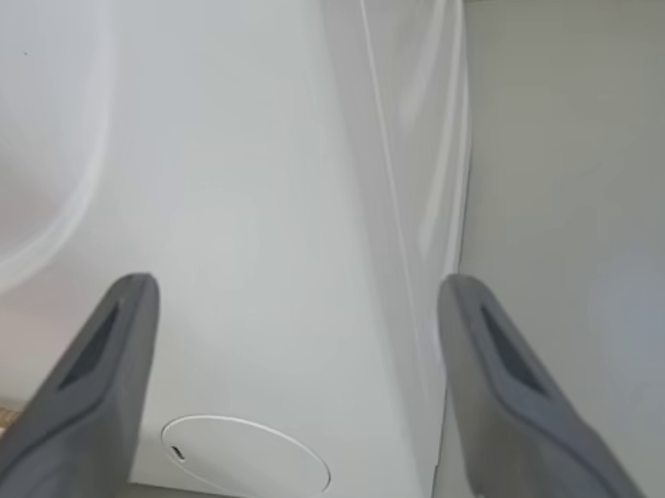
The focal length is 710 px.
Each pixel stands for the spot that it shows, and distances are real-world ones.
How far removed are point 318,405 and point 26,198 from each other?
0.167 meters

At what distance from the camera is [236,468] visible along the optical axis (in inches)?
16.86

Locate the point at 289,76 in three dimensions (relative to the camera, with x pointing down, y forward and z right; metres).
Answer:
(-0.052, 0.212, -0.013)

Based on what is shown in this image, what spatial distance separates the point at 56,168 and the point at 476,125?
1.663ft

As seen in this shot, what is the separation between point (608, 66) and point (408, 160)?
0.486m

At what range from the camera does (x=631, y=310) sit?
53.5cm

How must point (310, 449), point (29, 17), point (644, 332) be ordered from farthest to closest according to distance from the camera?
1. point (644, 332)
2. point (310, 449)
3. point (29, 17)

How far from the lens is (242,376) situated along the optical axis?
346 mm

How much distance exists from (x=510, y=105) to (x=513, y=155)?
3.02 inches

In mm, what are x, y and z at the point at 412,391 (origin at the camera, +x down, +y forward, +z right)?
(68, 355, 38)

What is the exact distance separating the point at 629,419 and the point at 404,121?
0.913ft

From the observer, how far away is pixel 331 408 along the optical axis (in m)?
0.350

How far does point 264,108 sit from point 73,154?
95mm

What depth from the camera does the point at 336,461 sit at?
390 mm

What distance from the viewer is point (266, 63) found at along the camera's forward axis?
0.690 ft

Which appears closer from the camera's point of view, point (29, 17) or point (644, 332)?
point (29, 17)

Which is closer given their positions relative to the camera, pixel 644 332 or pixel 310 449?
pixel 310 449

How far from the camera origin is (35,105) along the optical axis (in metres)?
0.264

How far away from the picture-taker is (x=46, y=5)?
229mm

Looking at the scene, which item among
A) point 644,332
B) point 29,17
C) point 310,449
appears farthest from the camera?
point 644,332

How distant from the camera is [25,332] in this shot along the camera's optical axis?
363mm

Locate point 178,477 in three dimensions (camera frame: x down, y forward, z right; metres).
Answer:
(0.145, 0.461, -0.099)

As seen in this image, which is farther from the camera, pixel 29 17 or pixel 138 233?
pixel 138 233
